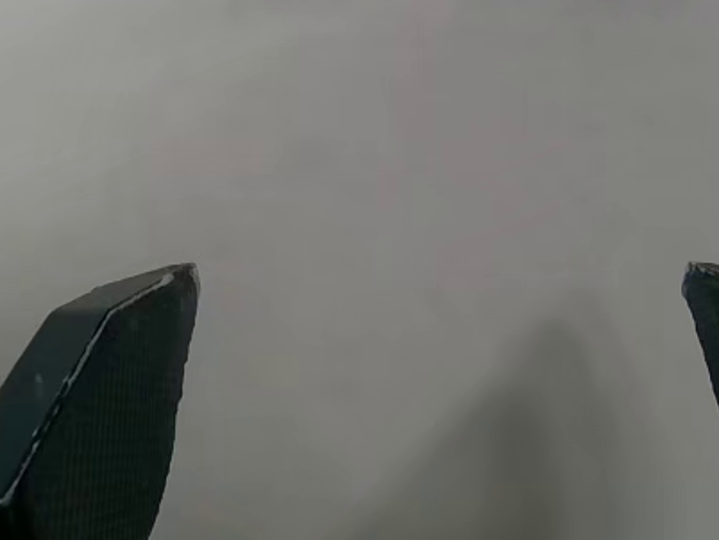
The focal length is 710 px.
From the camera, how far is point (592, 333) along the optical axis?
12.0 cm

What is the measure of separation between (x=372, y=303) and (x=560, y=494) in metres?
0.043

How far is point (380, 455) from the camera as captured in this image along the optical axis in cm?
11.2

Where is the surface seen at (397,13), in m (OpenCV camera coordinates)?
(0.009, -0.060, 0.162)

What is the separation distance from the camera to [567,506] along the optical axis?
0.107 metres

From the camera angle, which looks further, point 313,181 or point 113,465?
point 313,181

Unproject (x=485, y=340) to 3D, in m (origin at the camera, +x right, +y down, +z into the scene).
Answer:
(0.021, 0.012, 0.121)

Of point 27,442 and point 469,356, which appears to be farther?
point 469,356

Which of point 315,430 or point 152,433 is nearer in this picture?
point 152,433

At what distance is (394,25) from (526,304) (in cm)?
7.5

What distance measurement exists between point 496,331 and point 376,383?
2.2 cm

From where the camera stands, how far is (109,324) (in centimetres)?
7.5

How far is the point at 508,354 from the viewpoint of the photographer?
0.120 metres

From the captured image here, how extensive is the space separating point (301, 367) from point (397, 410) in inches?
0.68

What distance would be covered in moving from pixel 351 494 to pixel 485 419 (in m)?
0.024

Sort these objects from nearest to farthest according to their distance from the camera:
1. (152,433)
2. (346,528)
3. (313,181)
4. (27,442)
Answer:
(27,442), (152,433), (346,528), (313,181)

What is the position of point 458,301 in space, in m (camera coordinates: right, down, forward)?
(0.017, 0.005, 0.125)

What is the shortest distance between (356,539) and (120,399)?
0.153 ft

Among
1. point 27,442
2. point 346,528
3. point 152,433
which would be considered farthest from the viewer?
point 346,528

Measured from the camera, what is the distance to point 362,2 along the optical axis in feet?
0.537

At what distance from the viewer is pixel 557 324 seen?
0.399 ft

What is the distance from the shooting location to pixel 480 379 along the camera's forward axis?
0.387 ft

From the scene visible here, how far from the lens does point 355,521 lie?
0.107 metres
